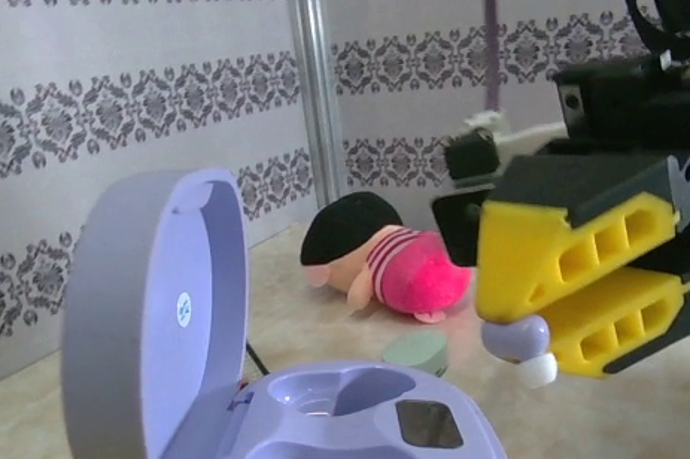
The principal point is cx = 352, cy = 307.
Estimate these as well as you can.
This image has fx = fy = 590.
What is the position of the pink plush toy in metres, measured from the camera along the axes x right, y down, z forward? (0.007, -0.053, 0.558)
With axes x right, y down, z forward, give the vector in metres that goes from the camera to the lid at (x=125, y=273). (-0.021, -0.003, 0.054)
